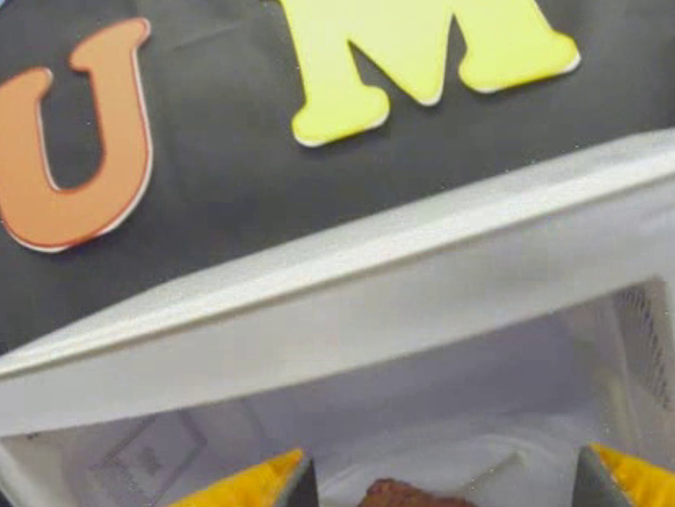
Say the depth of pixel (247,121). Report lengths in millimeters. 593 millimeters
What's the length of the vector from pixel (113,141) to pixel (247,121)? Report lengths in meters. 0.172 meters
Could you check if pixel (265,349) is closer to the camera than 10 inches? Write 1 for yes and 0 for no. 1
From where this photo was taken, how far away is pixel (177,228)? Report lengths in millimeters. 584 millimeters
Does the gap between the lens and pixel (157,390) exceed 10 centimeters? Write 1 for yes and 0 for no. 1
